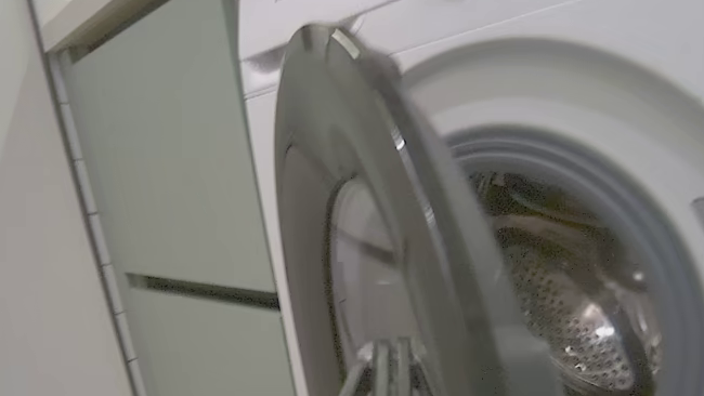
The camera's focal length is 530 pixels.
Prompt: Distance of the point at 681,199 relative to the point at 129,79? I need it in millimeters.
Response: They're about 841 mm apart.

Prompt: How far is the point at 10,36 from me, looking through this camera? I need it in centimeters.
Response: The depth is 111.5 cm.

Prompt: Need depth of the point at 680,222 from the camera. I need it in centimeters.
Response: That's 35.0 cm.

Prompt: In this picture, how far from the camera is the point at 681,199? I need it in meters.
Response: 0.348 m.

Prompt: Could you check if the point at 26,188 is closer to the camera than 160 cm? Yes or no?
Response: yes

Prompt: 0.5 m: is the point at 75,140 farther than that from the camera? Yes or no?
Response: yes

